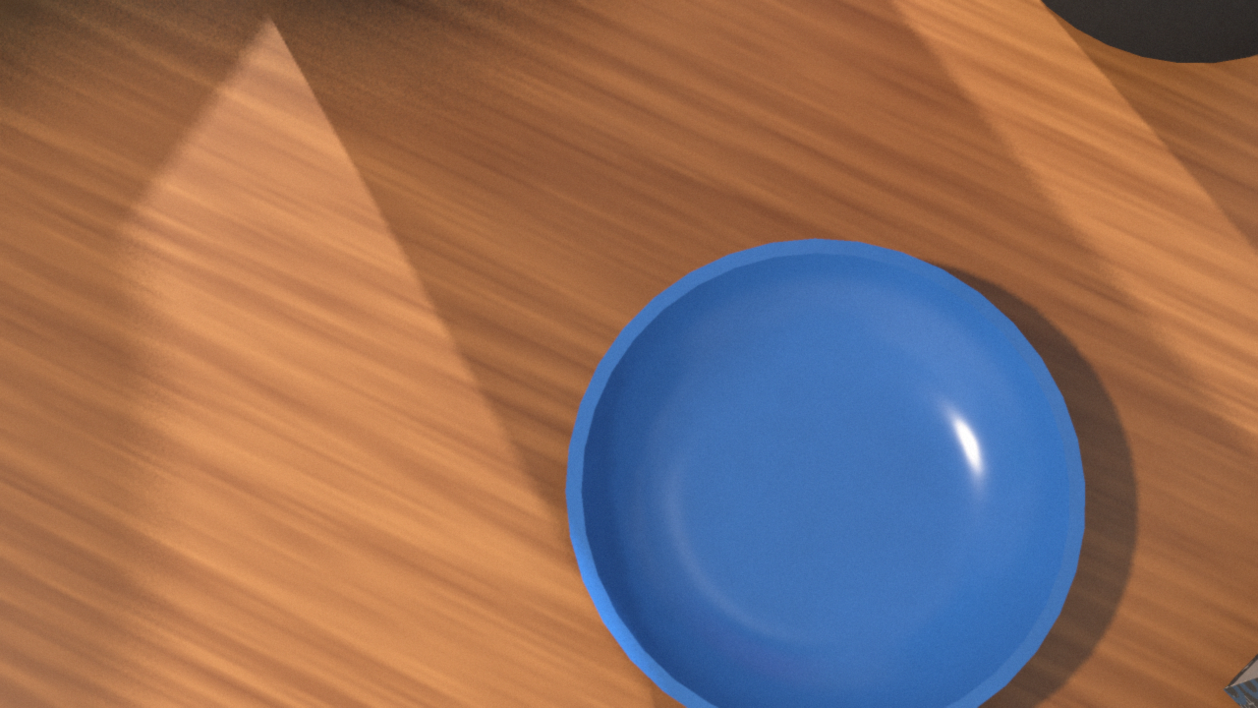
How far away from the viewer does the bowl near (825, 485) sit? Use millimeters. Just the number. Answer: 429
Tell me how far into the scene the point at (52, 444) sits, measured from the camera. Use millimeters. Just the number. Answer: 431
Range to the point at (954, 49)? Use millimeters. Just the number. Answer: 458
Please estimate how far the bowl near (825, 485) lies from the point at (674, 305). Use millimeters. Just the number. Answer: 47
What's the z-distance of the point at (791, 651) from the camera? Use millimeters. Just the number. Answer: 420
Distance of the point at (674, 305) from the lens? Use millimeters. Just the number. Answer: 421
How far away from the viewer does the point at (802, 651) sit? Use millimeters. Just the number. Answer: 420
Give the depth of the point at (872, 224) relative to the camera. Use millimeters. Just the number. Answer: 447
